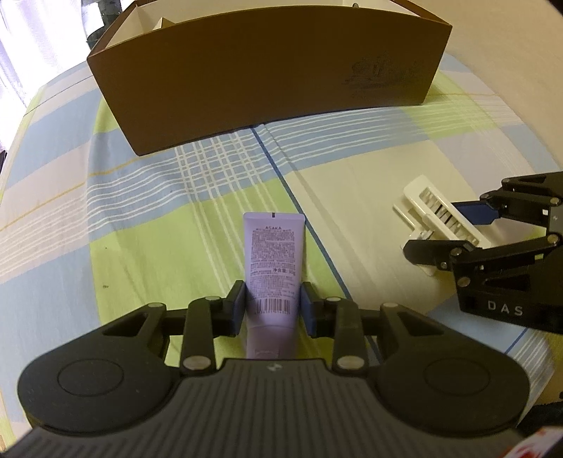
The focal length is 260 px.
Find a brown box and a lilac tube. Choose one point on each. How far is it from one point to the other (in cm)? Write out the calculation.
Brown box: pixel (188, 70), depth: about 17.2 cm
Lilac tube: pixel (272, 236), depth: about 16.8 cm
Gap in the image plane: about 14.3 cm
Depth gap = 17.2 - 16.8 = 0.4 cm
Total distance = sqrt(gap in the image plane^2 + depth gap^2) = sqrt(14.3^2 + 0.4^2) = 14.3 cm
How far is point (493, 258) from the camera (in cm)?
10.0
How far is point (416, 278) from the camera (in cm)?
17.3
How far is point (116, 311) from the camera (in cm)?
15.9
